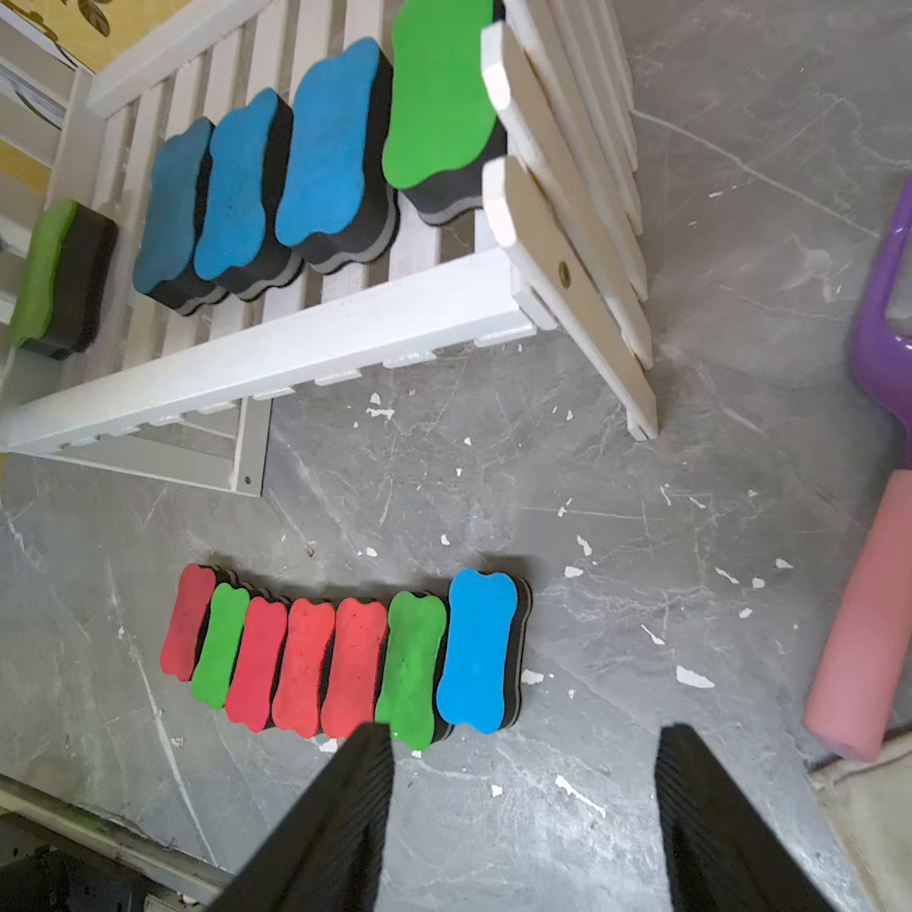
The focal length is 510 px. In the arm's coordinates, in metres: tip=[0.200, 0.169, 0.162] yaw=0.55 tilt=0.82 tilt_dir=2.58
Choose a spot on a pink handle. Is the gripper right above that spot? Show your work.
Pink handle: at (856, 682)
Spot straight below the gripper: (669, 663)
Gap right in the image ≈ 0.070 m
Gap up in the image ≈ -0.001 m
Image right, in the arm's axes = (cos(yaw), sin(yaw)) = (cos(0.55), sin(0.55)) = (0.853, 0.523)
Image up, in the arm's axes = (-sin(yaw), cos(yaw)) = (-0.523, 0.853)
Move = gap right × image right + gap up × image up = 0.070 × (0.853, 0.523) + (-0.001) × (-0.523, 0.853) = (0.060, 0.036) m
Goal = tip + move = (0.200, 0.169) + (0.060, 0.036) = (0.260, 0.205) m
Length of the move = √(0.060² + 0.036²) = 0.070 m
Lined up (within 0.02 m)? 0.070 ≥ 0.02, so no
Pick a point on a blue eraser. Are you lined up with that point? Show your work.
Blue eraser: at (339, 204)
Spot straight below the gripper: (669, 663)
Gap right in the image ≈ -0.068 m
Gap up in the image ≈ 0.141 m
Image right, in the arm's axes = (cos(yaw), sin(yaw)) = (cos(0.55), sin(0.55)) = (0.853, 0.523)
Image up, in the arm's axes = (-sin(yaw), cos(yaw)) = (-0.523, 0.853)
Move = gap right × image right + gap up × image up = -0.068 × (0.853, 0.523) + 0.141 × (-0.523, 0.853) = (-0.132, 0.085) m
Goal = tip + move = (0.200, 0.169) + (-0.132, 0.085) = (0.068, 0.254) m
Length of the move = √((-0.132)² + 0.085²) = 0.157 m
Lined up (within 0.02 m)? 0.157 ≥ 0.02, so no
